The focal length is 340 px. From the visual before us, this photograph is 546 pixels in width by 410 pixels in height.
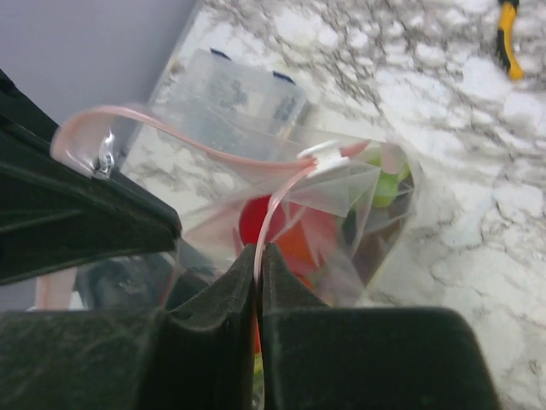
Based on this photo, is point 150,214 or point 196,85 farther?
point 196,85

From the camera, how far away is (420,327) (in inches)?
1.28

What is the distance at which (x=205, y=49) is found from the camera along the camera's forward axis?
54.3cm

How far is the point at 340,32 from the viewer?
0.440m

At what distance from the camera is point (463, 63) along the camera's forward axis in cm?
36.9

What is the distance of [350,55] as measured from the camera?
0.430 m

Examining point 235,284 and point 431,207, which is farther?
point 431,207

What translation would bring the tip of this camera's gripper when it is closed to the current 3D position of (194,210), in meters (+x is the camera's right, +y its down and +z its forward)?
(-0.114, -0.014, 0.351)

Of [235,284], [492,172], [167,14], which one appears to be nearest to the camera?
[235,284]

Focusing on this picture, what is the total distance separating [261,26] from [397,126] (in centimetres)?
26.3

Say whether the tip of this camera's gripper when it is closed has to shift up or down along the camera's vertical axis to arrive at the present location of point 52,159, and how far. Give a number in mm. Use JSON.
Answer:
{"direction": "up", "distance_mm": 36}

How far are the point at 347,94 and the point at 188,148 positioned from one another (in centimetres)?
25.3

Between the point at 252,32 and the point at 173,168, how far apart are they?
242 millimetres

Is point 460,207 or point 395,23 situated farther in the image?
point 395,23

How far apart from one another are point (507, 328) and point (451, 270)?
7.1cm

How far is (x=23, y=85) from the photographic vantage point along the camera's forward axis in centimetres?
46.9

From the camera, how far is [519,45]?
1.139ft

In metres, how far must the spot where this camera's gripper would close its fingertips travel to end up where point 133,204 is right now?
0.057

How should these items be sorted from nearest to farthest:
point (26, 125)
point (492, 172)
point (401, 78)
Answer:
point (26, 125) < point (492, 172) < point (401, 78)

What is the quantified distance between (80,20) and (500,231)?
2.003ft

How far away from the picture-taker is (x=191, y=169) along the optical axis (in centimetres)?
52.1

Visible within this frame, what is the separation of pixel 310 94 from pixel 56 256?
38.2cm

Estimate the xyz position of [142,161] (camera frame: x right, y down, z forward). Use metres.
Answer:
(-0.226, -0.077, 0.571)

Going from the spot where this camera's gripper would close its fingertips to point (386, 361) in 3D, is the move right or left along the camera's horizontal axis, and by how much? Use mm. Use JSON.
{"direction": "right", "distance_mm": 16}

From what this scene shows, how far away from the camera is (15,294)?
62.1 centimetres

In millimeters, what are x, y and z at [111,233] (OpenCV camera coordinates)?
(-65, 11, 132)

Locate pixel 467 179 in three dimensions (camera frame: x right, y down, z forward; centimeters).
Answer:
(20.4, -2.9, 35.3)
